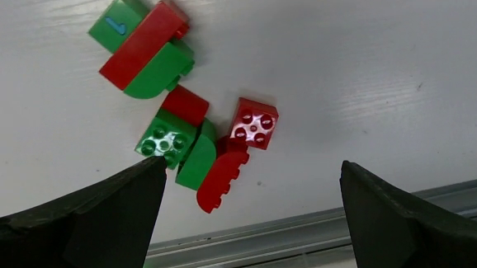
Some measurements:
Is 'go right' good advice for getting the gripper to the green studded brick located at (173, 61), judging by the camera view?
no
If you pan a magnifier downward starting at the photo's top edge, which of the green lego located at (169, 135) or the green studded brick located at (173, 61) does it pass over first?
the green studded brick
